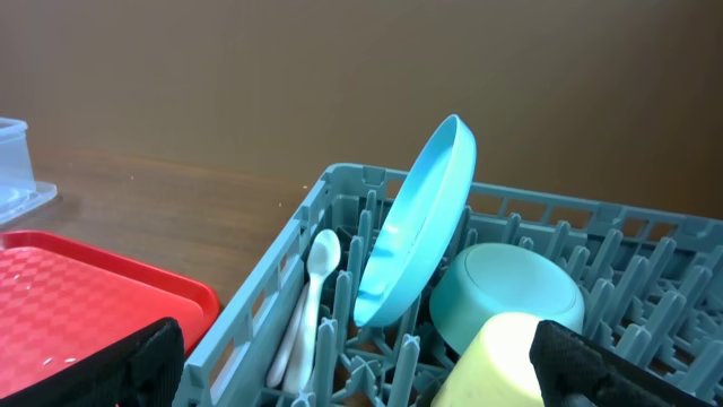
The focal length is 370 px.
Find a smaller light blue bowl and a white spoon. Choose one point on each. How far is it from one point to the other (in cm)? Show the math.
Smaller light blue bowl: pixel (437, 208), depth ≈ 22.2 cm
White spoon: pixel (324, 253), depth ≈ 36.0 cm
Difference across the image ≈ 9.3 cm
Depth difference = 36.0 - 22.2 = 13.8 cm
Total distance = sqrt(difference across the image^2 + depth difference^2) = sqrt(9.3^2 + 13.8^2) = 16.6 cm
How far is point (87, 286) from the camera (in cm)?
36.0
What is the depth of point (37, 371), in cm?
27.4
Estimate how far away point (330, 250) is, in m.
0.360
